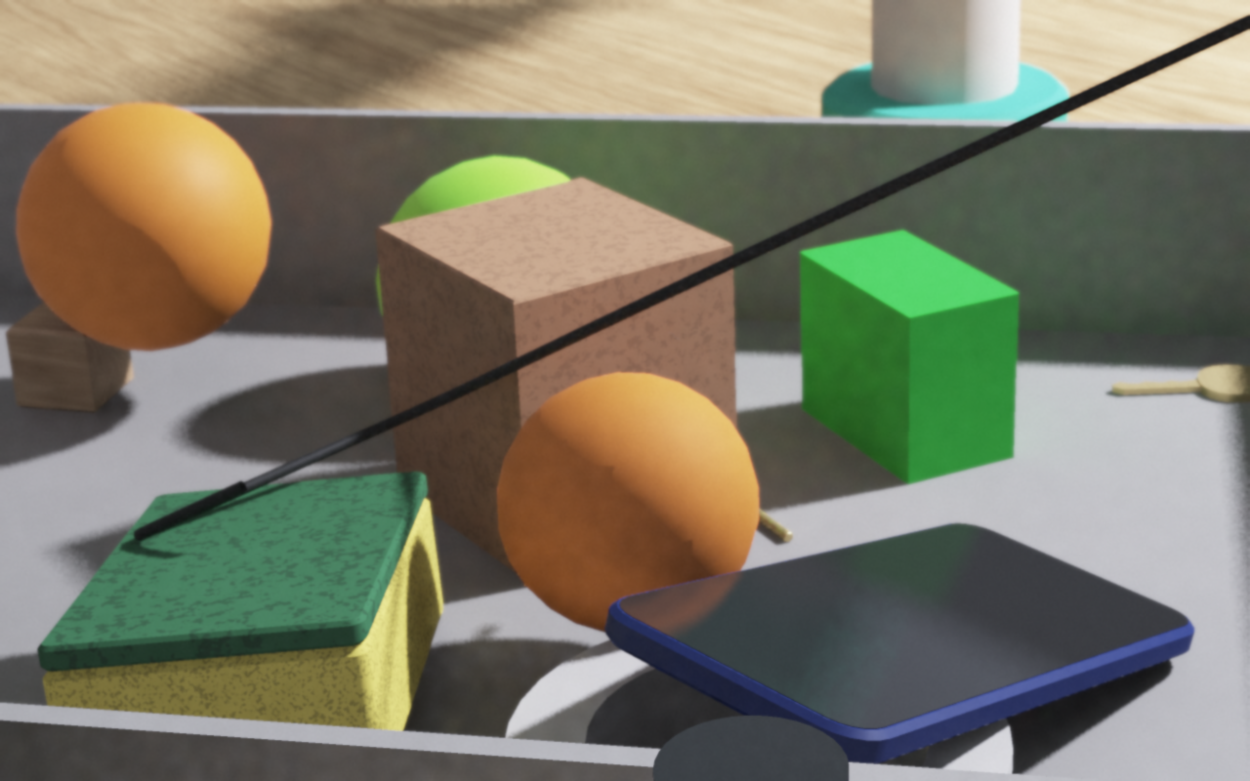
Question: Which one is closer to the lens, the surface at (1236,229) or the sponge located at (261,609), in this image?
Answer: the sponge located at (261,609)

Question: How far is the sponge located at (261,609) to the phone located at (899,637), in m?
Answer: Roughly 0.143 meters.

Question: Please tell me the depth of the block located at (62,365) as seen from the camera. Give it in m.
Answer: I'd estimate 0.746 meters.

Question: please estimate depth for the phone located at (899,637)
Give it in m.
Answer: Close to 0.521 meters.

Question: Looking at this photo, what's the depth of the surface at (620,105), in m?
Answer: 1.062 meters.

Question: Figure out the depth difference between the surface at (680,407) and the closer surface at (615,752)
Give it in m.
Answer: By about 0.136 meters.

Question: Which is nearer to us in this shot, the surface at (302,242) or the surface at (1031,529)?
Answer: The surface at (1031,529), I think.

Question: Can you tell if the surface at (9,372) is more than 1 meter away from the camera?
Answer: no

